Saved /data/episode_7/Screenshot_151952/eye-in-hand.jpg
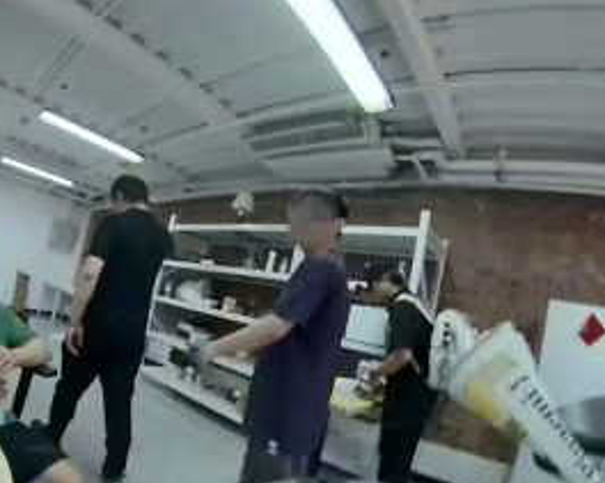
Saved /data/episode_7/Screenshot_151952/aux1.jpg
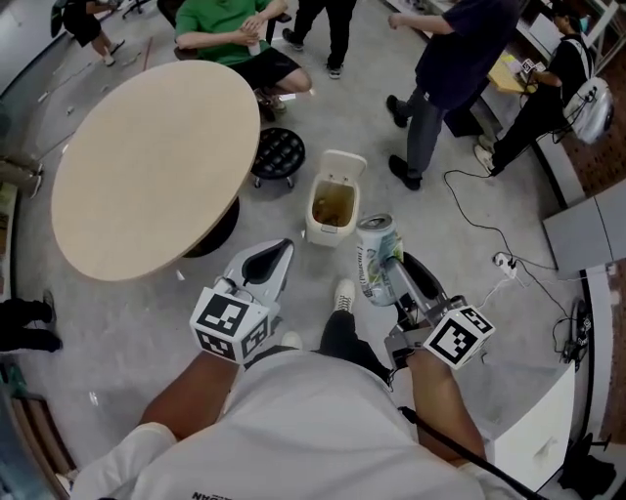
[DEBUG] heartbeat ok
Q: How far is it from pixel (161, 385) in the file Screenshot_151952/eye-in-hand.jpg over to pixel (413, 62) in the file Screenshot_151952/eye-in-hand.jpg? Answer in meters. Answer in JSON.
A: {"result_m": 3.61}
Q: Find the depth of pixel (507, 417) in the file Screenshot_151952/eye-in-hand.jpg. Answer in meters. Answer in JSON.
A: {"result_m": 0.13}
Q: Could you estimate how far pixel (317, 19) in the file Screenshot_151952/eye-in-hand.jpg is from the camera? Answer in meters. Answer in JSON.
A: {"result_m": 1.49}
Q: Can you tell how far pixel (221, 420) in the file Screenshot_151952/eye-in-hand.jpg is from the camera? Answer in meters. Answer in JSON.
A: {"result_m": 2.70}
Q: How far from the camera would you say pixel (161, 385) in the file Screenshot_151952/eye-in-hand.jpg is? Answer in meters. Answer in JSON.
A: {"result_m": 3.31}
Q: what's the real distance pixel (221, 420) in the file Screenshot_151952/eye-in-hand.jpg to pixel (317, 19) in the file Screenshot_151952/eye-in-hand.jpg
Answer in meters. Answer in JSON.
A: {"result_m": 2.95}
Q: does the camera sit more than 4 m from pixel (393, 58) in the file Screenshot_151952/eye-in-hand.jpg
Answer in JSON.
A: {"result": false}
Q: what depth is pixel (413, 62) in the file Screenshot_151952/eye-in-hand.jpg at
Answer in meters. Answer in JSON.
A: {"result_m": 1.80}
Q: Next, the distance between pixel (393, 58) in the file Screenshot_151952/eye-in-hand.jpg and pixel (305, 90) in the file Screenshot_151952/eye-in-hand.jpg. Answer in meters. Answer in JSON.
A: {"result_m": 0.75}
